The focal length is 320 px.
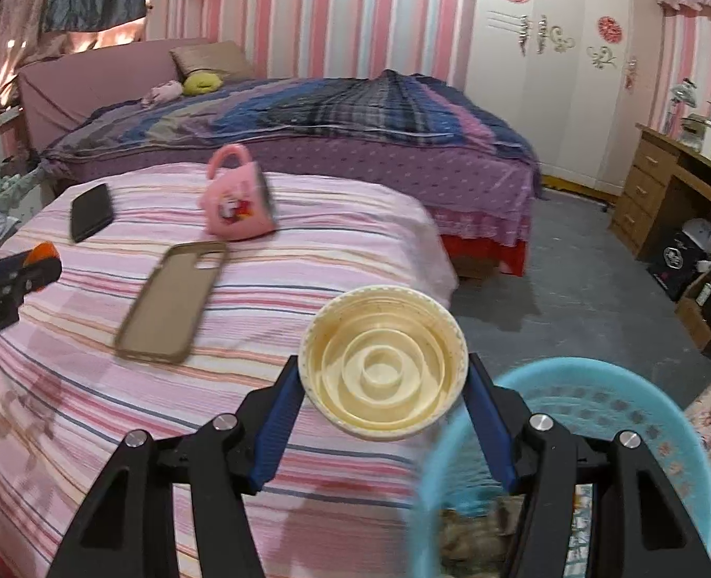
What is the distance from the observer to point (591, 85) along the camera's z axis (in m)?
1.465

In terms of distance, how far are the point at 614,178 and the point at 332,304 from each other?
2.766 m

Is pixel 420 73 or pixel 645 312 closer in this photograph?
pixel 645 312

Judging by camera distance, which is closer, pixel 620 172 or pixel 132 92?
pixel 132 92

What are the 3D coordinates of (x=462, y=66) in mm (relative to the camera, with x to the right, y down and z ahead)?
(857, -1838, 2100)

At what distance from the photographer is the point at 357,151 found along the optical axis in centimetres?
80.2

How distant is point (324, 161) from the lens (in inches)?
32.62

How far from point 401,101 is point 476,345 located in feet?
2.918

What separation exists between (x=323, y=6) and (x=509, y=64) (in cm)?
161.6

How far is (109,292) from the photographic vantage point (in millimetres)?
259

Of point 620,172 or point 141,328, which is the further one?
point 620,172

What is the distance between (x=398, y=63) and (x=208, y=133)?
208.5 centimetres

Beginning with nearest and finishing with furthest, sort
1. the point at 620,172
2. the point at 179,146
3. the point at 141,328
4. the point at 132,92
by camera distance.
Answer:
the point at 141,328 < the point at 179,146 < the point at 132,92 < the point at 620,172

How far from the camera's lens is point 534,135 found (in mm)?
1821

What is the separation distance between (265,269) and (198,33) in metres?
3.251

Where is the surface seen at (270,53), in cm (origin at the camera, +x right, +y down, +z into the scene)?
(-80.0, -205.1, 222.4)

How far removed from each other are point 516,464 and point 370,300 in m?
0.082

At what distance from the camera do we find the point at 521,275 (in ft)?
2.960

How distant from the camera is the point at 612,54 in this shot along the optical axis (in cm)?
125.1

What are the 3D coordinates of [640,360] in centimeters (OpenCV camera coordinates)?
(99.1, 27.2, 78.6)

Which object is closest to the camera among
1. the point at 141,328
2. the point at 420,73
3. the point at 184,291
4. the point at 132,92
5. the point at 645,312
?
the point at 141,328

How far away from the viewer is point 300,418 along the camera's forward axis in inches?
7.20

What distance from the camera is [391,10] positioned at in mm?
1876
